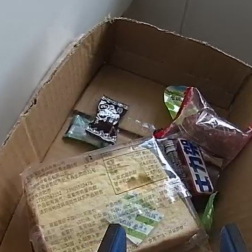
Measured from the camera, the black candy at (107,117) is 10.2 inches away.
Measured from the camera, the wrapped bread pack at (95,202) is 7.1 inches away.
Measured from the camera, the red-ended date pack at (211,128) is 8.8 inches away.
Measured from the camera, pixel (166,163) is 8.1 inches away.
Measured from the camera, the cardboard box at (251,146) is 8.8 inches away.
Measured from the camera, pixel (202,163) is 9.2 inches away.
